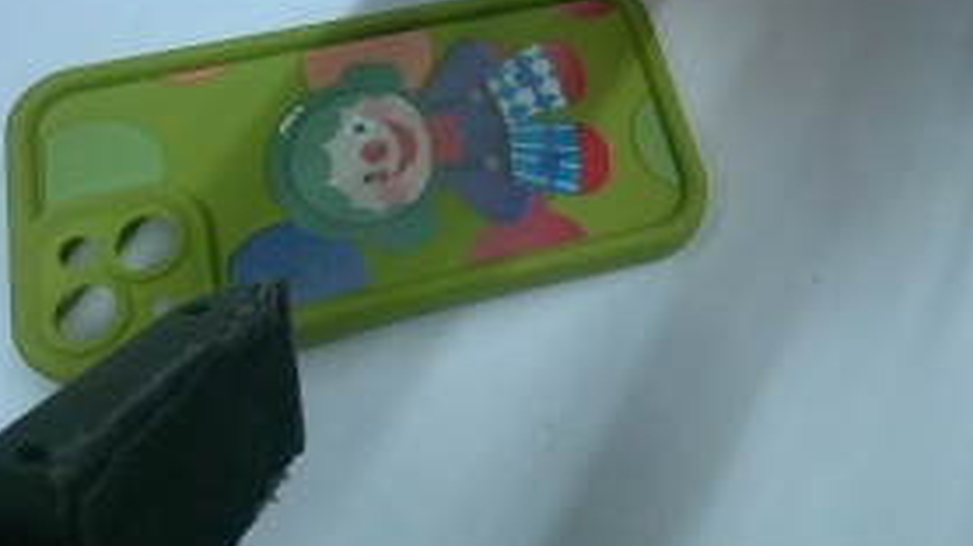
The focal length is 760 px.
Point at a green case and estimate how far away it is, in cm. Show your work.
Location: (428, 159)
Edges: (11, 238), (679, 118)
Size in pixels = √((679 − 11)² + (238 − 118)²) = 679 px
Real size ≈ 14.8 cm
Distance = focal length × real size / size in pixels = 760 × 14.8 / 679 = 16.6 cm
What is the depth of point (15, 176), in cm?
16.3
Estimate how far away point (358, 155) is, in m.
0.172
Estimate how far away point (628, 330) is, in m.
0.174
